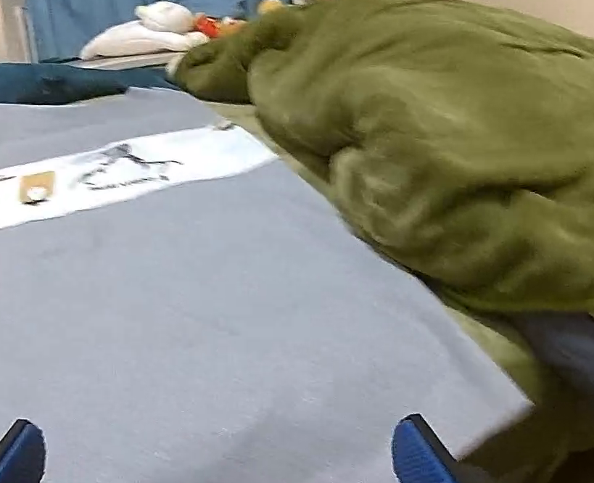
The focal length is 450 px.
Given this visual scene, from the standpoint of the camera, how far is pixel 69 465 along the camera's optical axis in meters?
0.225

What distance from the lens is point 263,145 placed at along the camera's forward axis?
2.419 feet

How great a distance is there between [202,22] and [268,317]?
5.502 ft

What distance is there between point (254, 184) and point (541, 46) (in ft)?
1.406

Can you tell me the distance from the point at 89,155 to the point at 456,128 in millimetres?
674

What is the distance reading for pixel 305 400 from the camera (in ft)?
0.920

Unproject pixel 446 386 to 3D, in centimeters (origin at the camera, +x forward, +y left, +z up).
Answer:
(28.5, -10.6, -9.6)

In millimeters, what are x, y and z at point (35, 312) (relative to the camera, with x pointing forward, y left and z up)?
(363, 245, -63)

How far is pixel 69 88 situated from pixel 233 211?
1.037m

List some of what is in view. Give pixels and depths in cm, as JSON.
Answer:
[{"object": "green blanket", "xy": [471, 148], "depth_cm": 35.2}, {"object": "dark blue plush shark", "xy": [14, 83], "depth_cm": 111.4}]

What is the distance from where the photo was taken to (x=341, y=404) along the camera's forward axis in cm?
28.0

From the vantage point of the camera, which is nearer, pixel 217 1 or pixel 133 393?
pixel 133 393

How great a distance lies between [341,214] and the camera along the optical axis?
0.489 metres

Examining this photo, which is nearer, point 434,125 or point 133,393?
point 133,393

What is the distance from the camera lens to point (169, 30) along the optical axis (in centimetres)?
150.2

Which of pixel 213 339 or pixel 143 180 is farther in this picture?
pixel 143 180

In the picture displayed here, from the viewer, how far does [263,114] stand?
2.708 feet

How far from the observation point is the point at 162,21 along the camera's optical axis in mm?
1474
